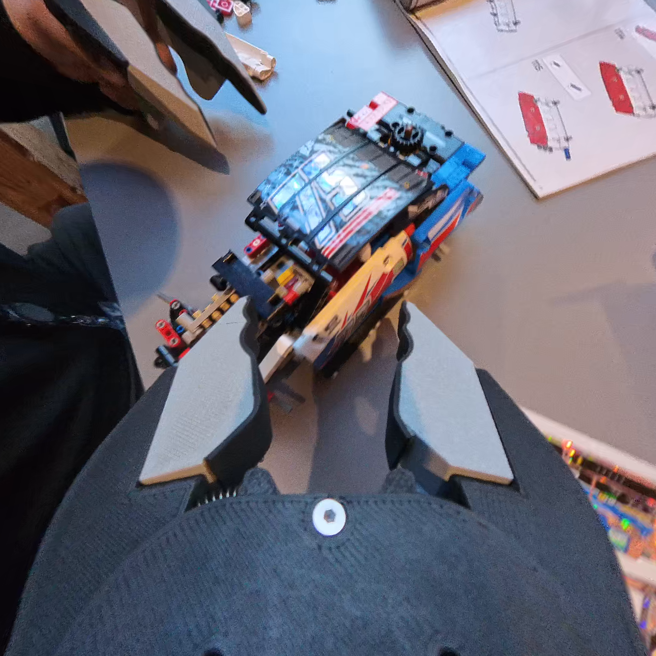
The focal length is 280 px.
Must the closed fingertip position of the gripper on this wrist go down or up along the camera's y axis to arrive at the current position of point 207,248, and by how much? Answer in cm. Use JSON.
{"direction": "up", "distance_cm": 5.3}

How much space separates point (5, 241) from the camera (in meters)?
1.15

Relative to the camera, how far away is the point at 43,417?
8.31 inches

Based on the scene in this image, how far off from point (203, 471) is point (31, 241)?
1.66 m

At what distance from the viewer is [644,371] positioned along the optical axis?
179mm

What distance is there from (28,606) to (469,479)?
8.0 centimetres

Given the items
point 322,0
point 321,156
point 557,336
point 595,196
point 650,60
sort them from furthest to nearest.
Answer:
point 322,0
point 650,60
point 595,196
point 557,336
point 321,156

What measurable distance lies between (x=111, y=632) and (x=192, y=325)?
0.494 ft

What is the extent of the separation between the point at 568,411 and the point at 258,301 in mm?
205

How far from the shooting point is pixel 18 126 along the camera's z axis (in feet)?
2.60

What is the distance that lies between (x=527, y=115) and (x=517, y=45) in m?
0.08

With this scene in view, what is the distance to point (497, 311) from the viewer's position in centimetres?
19.7

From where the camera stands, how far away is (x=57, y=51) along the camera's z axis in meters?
0.22

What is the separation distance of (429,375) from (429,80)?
1.005ft

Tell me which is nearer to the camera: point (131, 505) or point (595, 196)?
point (131, 505)

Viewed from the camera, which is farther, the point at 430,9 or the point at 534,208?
the point at 430,9

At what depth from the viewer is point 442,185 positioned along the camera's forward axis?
155 mm

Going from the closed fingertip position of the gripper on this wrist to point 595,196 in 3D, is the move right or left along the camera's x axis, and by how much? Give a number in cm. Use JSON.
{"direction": "right", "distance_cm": 20.8}

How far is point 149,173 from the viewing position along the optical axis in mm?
256

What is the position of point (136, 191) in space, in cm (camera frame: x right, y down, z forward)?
(-17.6, -12.5, 25.2)

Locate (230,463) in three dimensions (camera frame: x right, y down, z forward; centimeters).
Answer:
(-2.3, 3.2, 6.5)

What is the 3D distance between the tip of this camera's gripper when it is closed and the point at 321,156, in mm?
87

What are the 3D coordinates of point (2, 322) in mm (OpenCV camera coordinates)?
(-247, -4, 209)

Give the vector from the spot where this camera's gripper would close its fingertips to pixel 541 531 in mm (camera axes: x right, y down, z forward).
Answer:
(40, 52, -101)

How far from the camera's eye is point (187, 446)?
0.07 m

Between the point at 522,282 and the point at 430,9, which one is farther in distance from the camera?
the point at 430,9

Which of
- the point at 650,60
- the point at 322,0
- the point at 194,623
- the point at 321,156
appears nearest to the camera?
the point at 194,623
